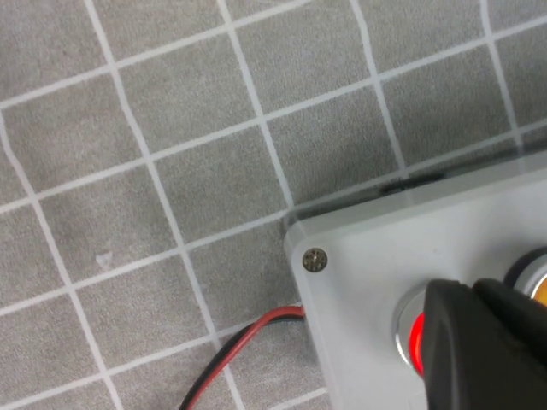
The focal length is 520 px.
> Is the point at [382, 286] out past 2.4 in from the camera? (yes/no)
yes
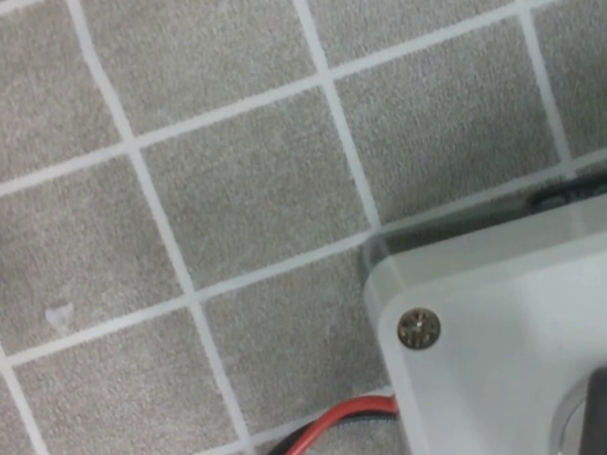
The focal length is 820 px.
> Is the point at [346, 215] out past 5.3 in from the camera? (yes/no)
yes
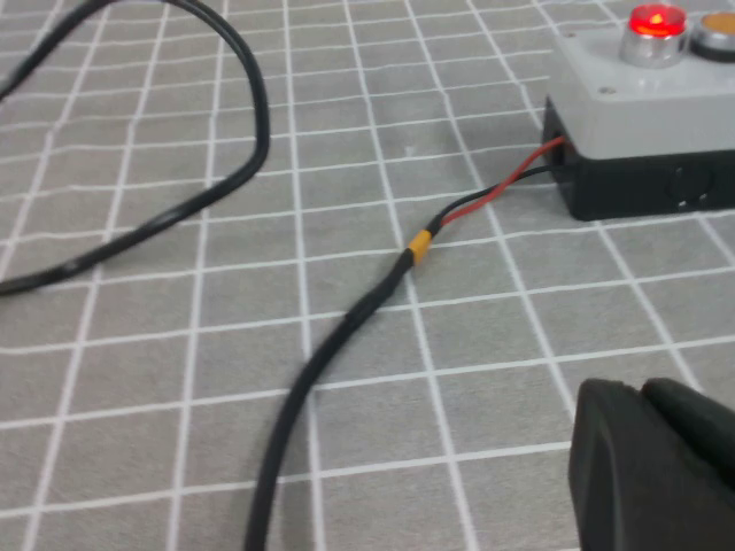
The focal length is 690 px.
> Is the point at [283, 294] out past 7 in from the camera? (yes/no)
yes
